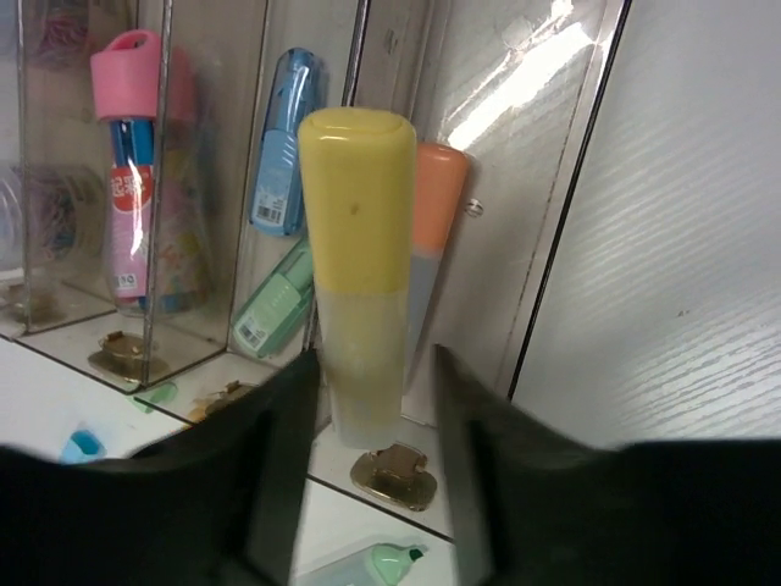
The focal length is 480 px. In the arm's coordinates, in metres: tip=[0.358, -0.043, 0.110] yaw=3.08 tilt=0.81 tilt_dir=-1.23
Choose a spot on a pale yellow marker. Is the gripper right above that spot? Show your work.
Pale yellow marker: at (356, 151)
Where the gripper would land: (376, 358)
Offset right in the image ≈ 0.016 m (measured in the arm's xy plane; from this camera angle, the point appears left of the landing spot)
Offset up in the image ≈ 0.055 m
Image right, in the arm's axes = (cos(yaw), sin(yaw)) = (cos(3.08), sin(3.08)) = (-0.998, 0.062)
Image up, in the arm's axes = (-sin(yaw), cos(yaw)) = (-0.062, -0.998)
Move = offset right × image right + offset up × image up = 0.016 × (-0.998, 0.062) + 0.055 × (-0.062, -0.998) = (-0.019, -0.054) m
New position = tip + move = (0.358, -0.043) + (-0.019, -0.054) = (0.339, -0.097) m
Distance to move = √((-0.019)² + (-0.054)²) = 0.057 m
Lined up (within 0.02 m)? 0.057 ≥ 0.02, so no
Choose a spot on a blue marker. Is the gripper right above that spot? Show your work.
Blue marker: at (299, 78)
Where the gripper would land: (376, 358)
Offset right in the image ≈ -0.063 m
Offset up in the image ≈ 0.105 m
Image right, in the arm's axes = (cos(yaw), sin(yaw)) = (cos(3.08), sin(3.08)) = (-0.998, 0.062)
Image up, in the arm's axes = (-sin(yaw), cos(yaw)) = (-0.062, -0.998)
Move = offset right × image right + offset up × image up = -0.063 × (-0.998, 0.062) + 0.105 × (-0.062, -0.998) = (0.056, -0.109) m
New position = tip + move = (0.358, -0.043) + (0.056, -0.109) = (0.414, -0.152) m
Distance to move = √(0.056² + (-0.109)²) = 0.123 m
Lined up (within 0.02 m)? 0.123 ≥ 0.02, so no
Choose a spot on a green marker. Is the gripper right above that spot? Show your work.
Green marker: at (270, 318)
Where the gripper would land: (376, 358)
Offset right in the image ≈ -0.084 m
Offset up in the image ≈ -0.003 m
Image right, in the arm's axes = (cos(yaw), sin(yaw)) = (cos(3.08), sin(3.08)) = (-0.998, 0.062)
Image up, in the arm's axes = (-sin(yaw), cos(yaw)) = (-0.062, -0.998)
Move = offset right × image right + offset up × image up = -0.084 × (-0.998, 0.062) + (-0.003) × (-0.062, -0.998) = (0.084, -0.002) m
New position = tip + move = (0.358, -0.043) + (0.084, -0.002) = (0.442, -0.045) m
Distance to move = √(0.084² + (-0.002)²) = 0.084 m
Lined up (within 0.02 m)? 0.084 ≥ 0.02, so no
